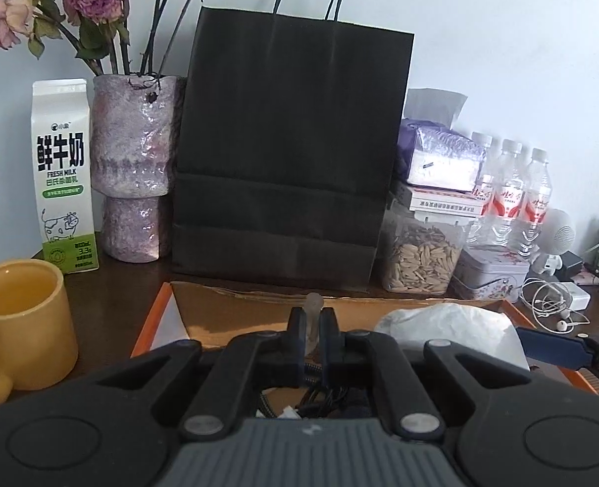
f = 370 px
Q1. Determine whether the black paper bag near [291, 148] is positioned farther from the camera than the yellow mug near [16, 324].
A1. Yes

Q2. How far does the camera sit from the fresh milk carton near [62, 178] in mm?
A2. 352

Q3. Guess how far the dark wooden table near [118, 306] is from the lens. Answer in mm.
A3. 364

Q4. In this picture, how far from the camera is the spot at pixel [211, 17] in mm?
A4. 355

